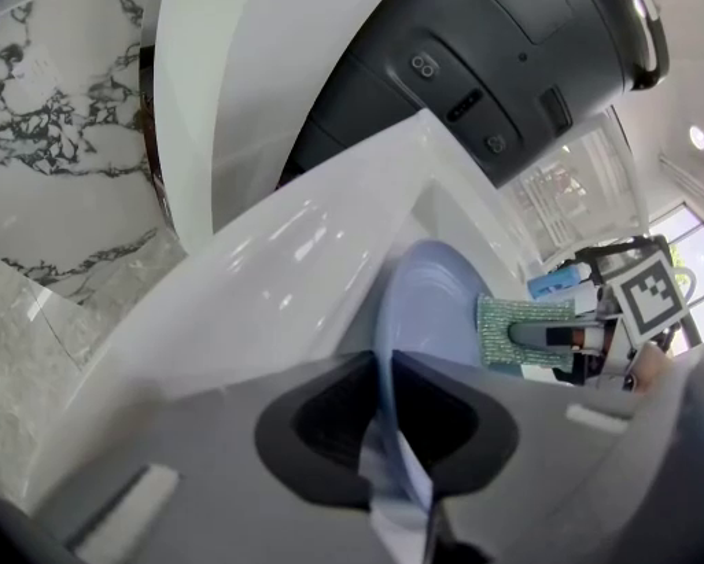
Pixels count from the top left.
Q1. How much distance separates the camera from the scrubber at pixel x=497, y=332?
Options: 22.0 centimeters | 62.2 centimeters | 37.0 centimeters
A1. 22.0 centimeters

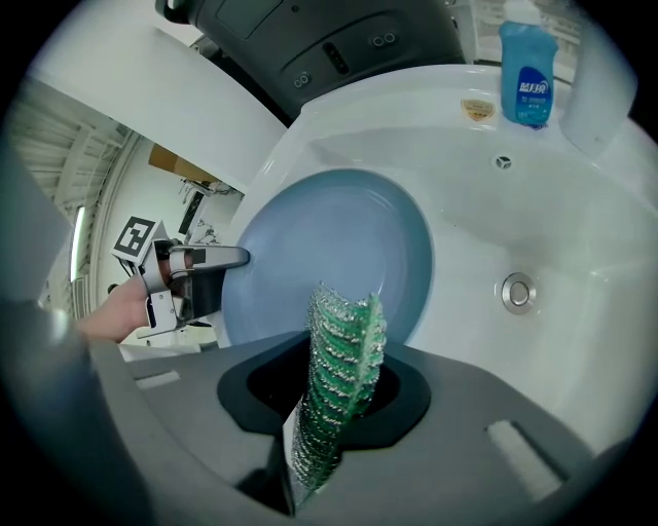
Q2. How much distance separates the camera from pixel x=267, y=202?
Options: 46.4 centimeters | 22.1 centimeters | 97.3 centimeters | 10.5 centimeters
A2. 22.1 centimeters

